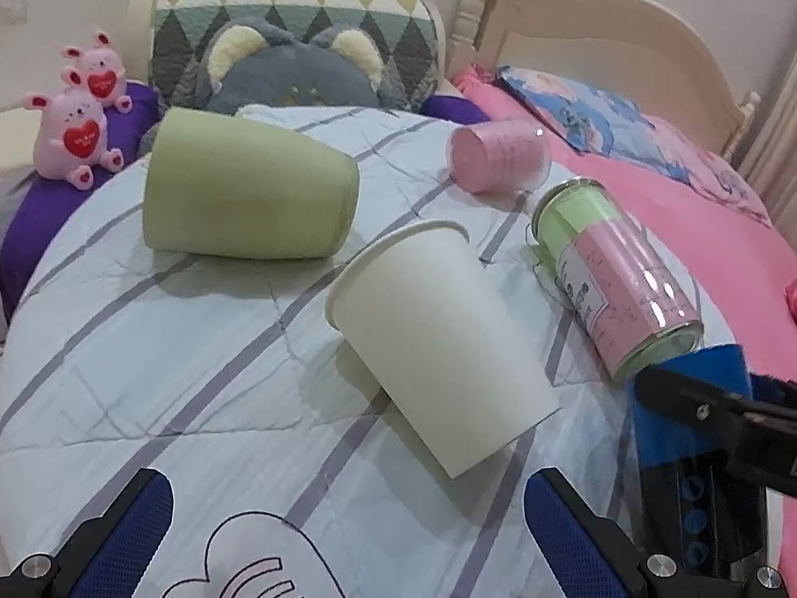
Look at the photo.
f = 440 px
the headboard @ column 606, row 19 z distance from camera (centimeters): 95
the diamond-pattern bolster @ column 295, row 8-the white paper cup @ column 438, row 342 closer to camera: white paper cup
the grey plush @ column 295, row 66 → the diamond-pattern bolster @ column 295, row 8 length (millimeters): 204
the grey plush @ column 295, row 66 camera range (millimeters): 729
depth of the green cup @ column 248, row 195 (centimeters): 20
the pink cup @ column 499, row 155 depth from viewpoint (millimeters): 304
